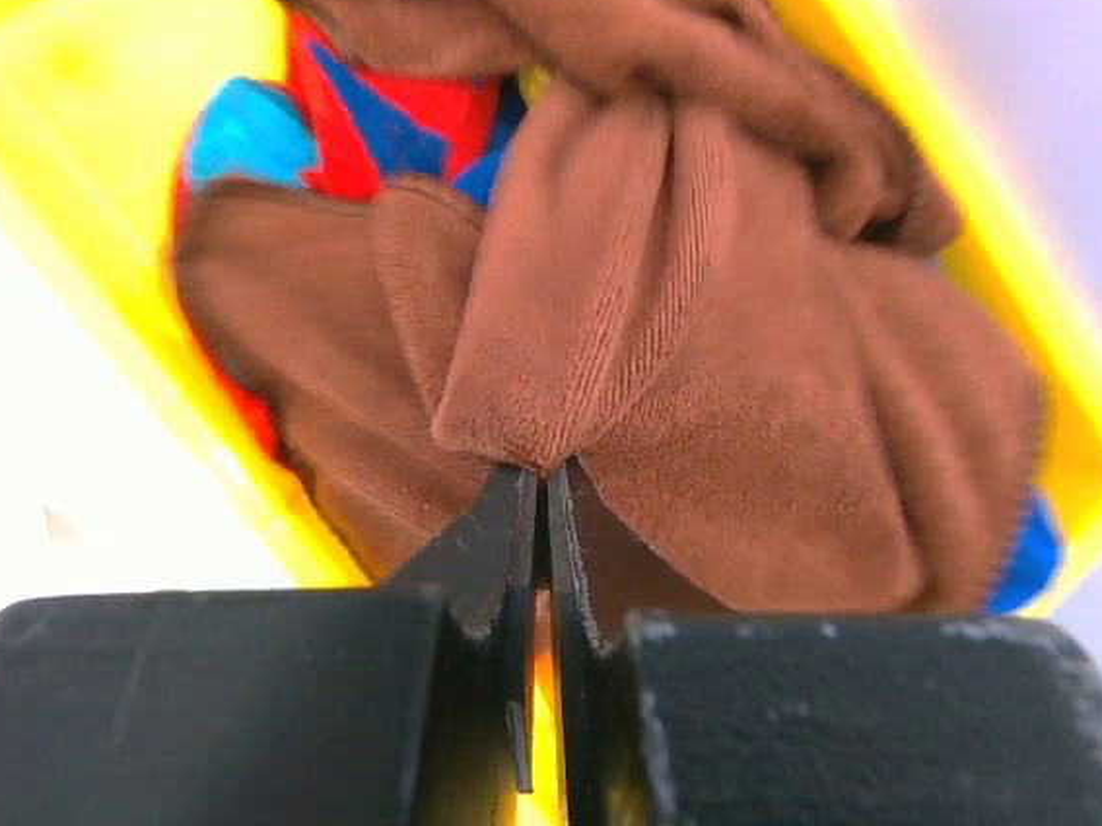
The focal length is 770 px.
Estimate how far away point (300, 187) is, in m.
0.232
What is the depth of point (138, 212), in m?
0.247
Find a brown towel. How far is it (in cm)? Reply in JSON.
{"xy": [692, 302], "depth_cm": 16.5}
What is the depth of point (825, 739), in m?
0.030
